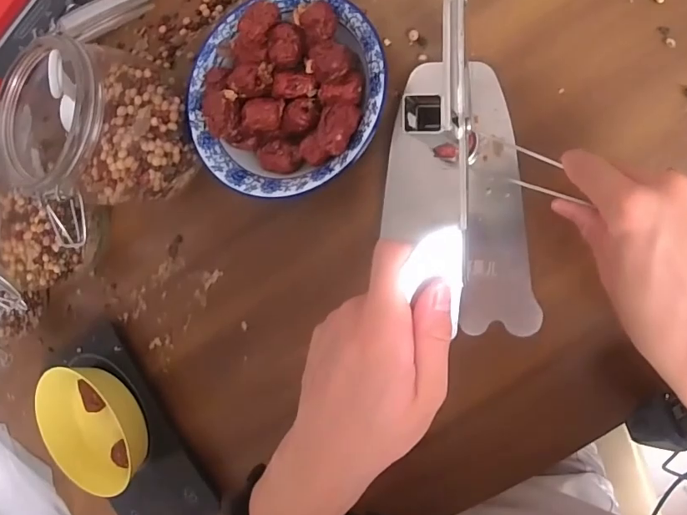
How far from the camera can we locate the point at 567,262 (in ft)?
1.06

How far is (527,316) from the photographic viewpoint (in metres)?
0.33

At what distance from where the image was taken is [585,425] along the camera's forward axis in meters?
0.33

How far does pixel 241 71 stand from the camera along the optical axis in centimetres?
31.6

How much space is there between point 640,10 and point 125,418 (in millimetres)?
493

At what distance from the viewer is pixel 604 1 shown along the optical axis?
29.1cm

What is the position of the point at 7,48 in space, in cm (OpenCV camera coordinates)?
(-33.1, -18.0, 38.1)

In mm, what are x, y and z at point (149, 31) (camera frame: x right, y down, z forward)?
(-184, -195, 407)

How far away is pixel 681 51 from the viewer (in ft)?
0.91

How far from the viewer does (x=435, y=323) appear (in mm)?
238

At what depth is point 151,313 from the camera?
0.43 meters

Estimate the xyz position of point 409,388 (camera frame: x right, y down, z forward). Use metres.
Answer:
(0.030, 0.063, 0.238)

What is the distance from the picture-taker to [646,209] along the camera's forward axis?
0.625ft
